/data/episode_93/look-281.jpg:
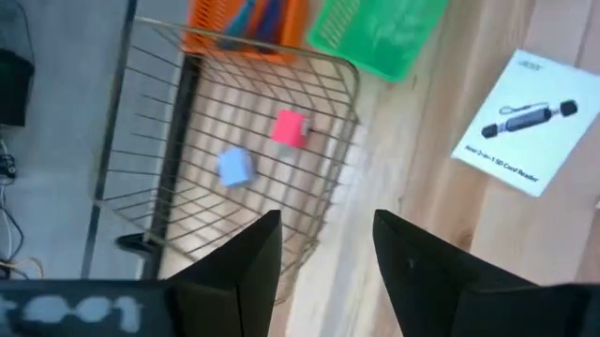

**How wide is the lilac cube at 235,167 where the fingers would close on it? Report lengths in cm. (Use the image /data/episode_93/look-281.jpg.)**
About 4.6 centimeters

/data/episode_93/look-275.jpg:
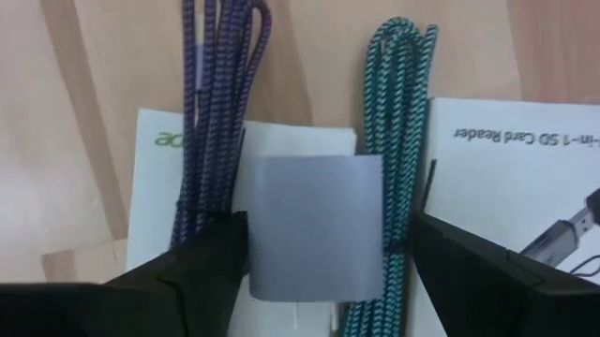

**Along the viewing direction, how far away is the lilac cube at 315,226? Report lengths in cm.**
About 9.4 centimeters

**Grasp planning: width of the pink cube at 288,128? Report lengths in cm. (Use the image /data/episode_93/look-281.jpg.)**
About 3.8 centimeters

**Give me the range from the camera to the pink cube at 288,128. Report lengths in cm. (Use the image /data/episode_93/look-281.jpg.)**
About 35.7 centimeters

